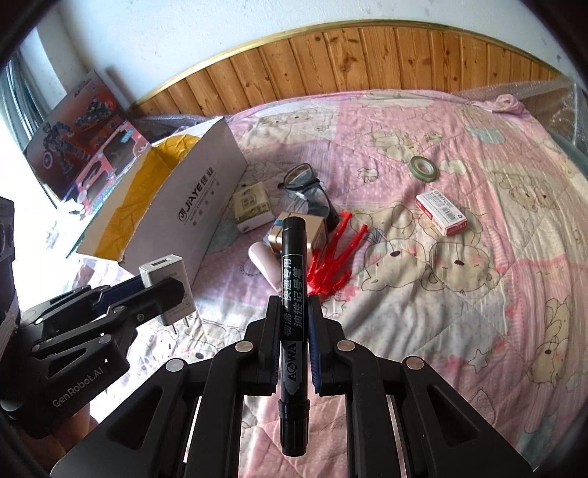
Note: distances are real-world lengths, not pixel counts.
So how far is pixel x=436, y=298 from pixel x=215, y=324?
258 mm
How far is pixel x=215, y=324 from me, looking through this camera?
258 mm
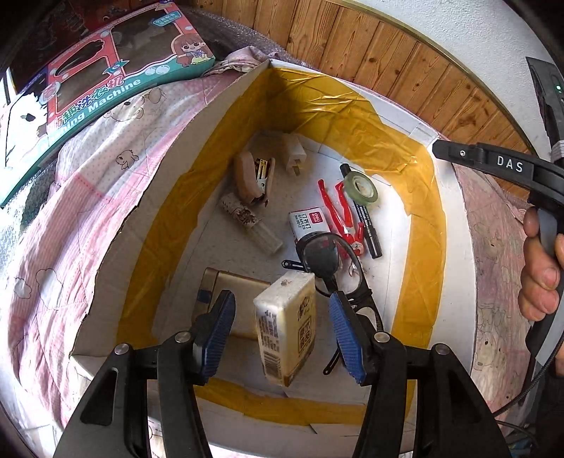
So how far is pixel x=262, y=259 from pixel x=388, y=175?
218 mm
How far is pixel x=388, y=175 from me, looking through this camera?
279 mm
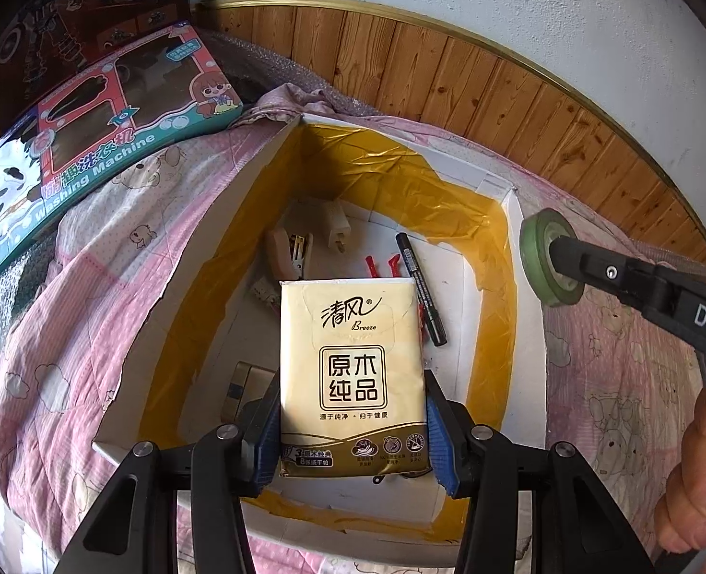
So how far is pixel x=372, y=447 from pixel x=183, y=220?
334 mm
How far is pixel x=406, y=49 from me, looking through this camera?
390 mm
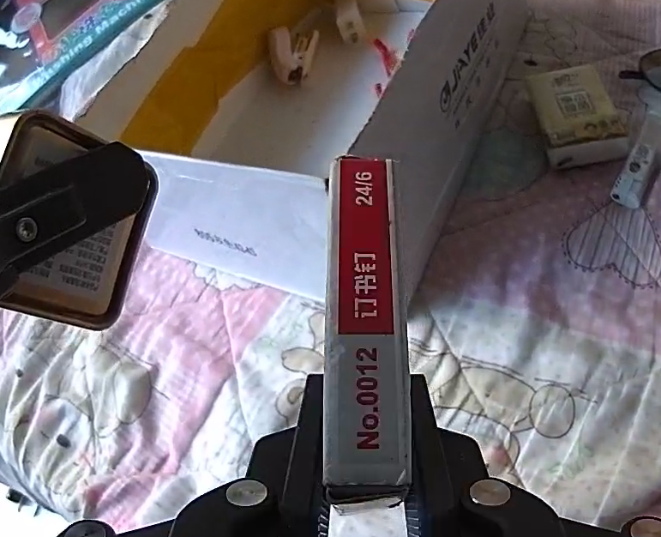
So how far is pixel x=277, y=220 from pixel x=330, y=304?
160 mm
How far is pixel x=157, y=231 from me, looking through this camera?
363 mm
